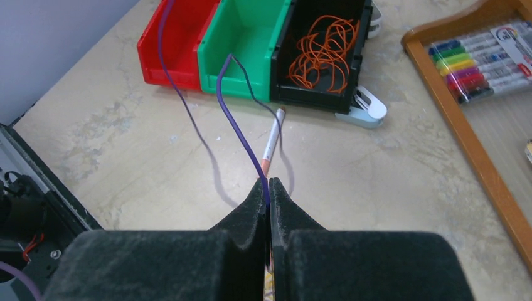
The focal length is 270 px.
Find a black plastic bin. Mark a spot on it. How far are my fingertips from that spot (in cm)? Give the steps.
Where the fingertips would meet: pixel (268, 182), depth ≈ 15.0 cm
Black plastic bin: pixel (285, 92), depth ≈ 40.8 cm
Ahead = object depth − fingertip depth = 40.8 − 15.0 = 25.8 cm
Right of the fingertips ≈ 2.2 cm
Down from the fingertips ≈ -10.9 cm
Straight-line distance = √(ahead² + right² + down²) = √(25.8² + 2.2² + (-10.9)²) = 28.1 cm
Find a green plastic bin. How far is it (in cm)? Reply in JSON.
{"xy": [248, 20], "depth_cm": 50.8}
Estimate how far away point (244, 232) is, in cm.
7.5
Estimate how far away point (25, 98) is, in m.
0.595
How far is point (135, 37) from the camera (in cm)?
58.5
